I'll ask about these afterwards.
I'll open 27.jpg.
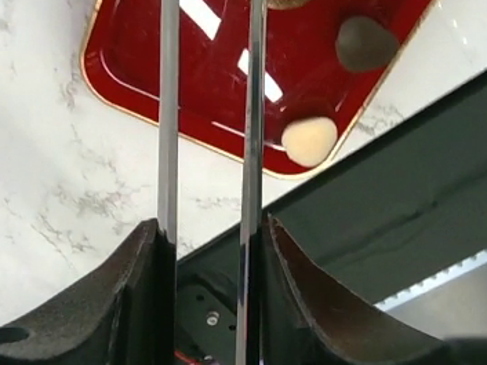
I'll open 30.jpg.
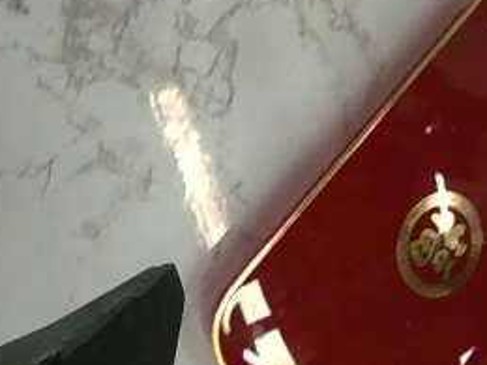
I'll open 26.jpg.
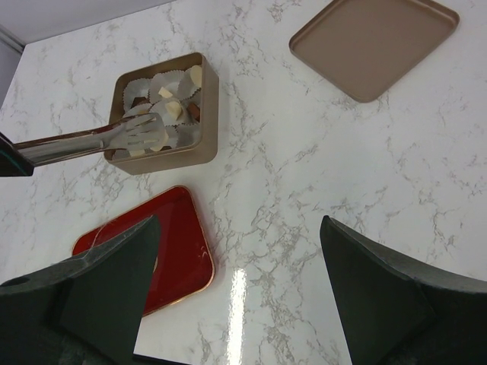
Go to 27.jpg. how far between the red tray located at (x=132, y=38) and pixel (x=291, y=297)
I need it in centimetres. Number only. 26.8
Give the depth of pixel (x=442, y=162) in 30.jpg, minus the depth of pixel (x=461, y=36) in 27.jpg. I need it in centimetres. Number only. 4.9
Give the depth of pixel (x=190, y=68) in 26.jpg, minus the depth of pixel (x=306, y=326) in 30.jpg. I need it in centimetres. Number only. 18.5
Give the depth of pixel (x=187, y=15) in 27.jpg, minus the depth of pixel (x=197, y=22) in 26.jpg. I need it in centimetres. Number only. -30.2
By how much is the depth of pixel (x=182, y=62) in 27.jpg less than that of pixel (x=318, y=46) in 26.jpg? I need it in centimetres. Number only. 16.1
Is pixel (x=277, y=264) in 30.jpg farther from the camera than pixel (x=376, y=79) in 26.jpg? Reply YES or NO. NO
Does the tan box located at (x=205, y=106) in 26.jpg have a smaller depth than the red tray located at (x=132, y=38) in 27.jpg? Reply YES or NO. NO
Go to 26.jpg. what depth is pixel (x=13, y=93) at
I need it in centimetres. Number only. 77.2
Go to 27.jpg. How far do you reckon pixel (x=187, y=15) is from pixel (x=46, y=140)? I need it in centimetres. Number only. 13.5
